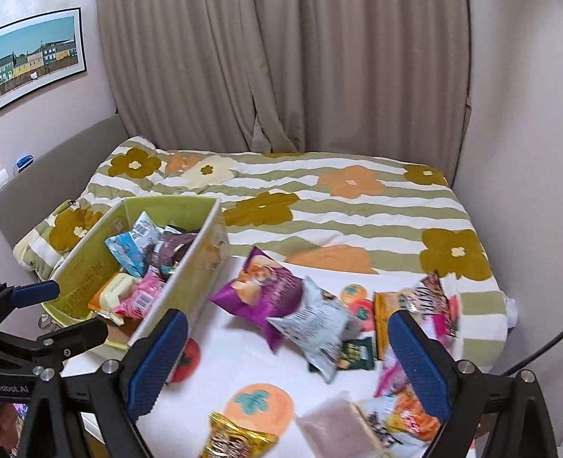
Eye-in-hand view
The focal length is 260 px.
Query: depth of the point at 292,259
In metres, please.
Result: 0.681
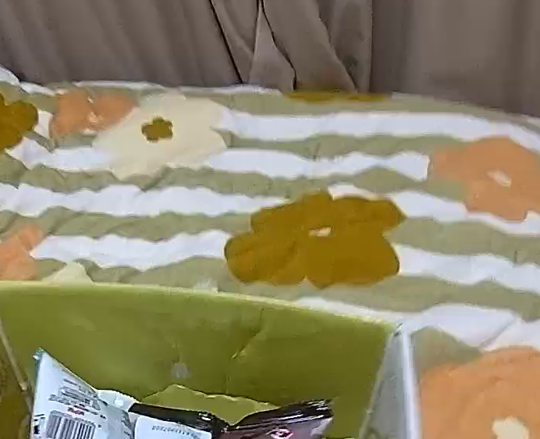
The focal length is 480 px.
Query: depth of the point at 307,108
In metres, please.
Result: 0.965
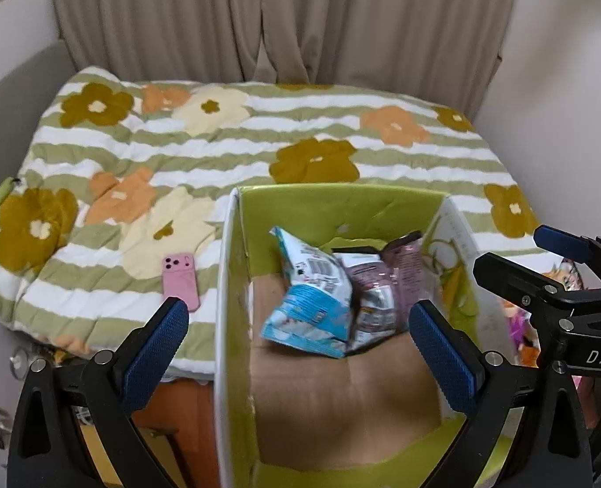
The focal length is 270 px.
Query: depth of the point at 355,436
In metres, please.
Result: 0.226
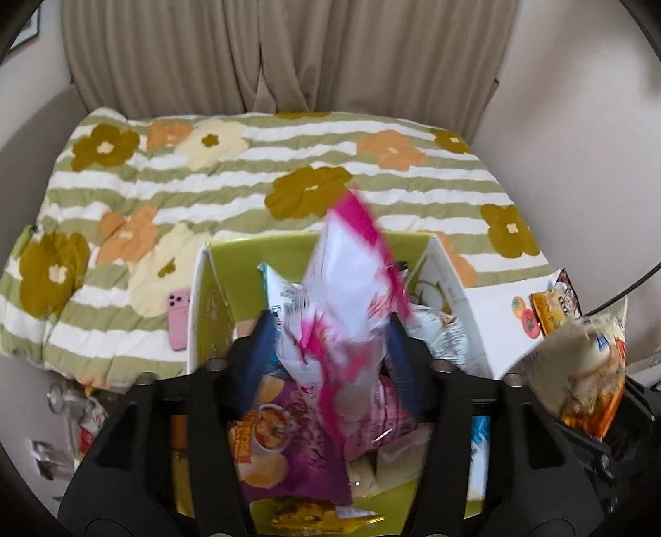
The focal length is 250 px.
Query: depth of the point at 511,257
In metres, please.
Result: 0.660
